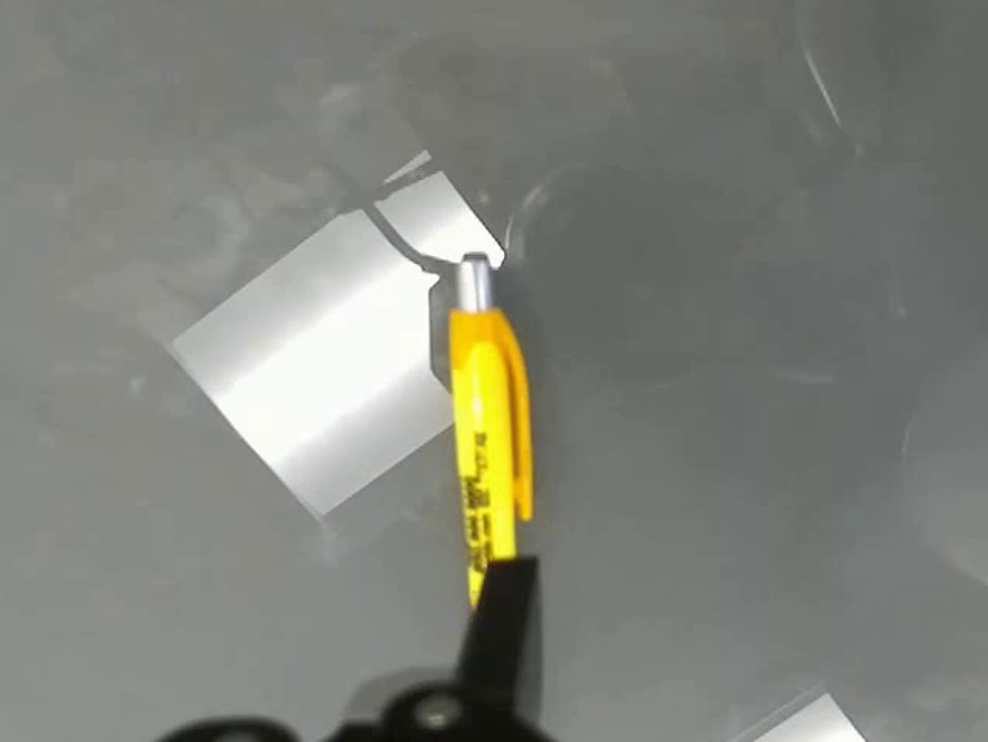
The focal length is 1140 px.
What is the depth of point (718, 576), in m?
0.255
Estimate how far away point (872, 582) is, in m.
0.258
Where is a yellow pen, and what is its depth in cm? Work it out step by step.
Pixel: (486, 362)
Opposite edges: (454, 431), (530, 425)
Span in the image = √((530 − 454)² + (431 − 425)²) = 76 px
Actual span ≈ 1.6 cm
Depth = focal length × actual span / span in the image = 1140 × 1.6 / 76 = 24.0 cm
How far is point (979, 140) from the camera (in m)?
0.227
